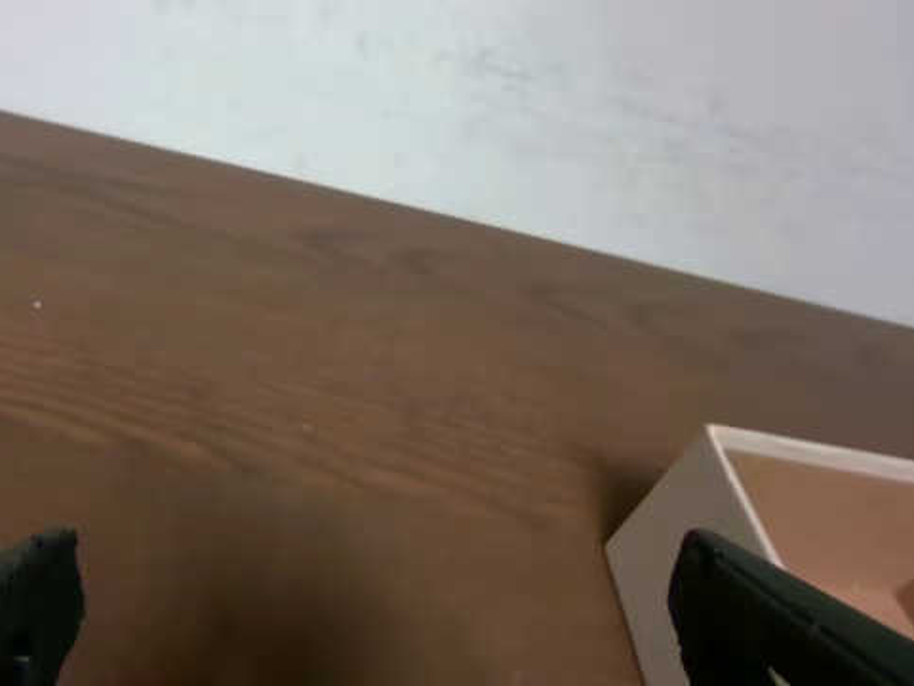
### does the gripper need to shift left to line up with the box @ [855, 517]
No.

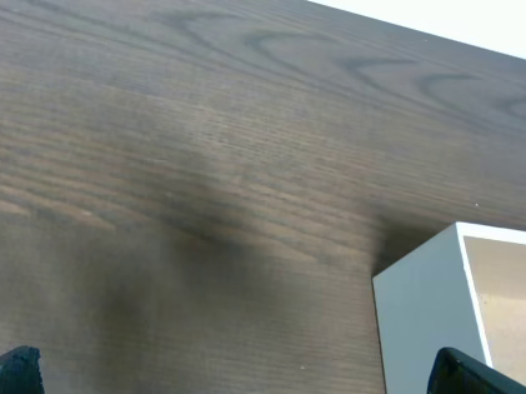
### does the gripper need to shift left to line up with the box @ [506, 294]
No.

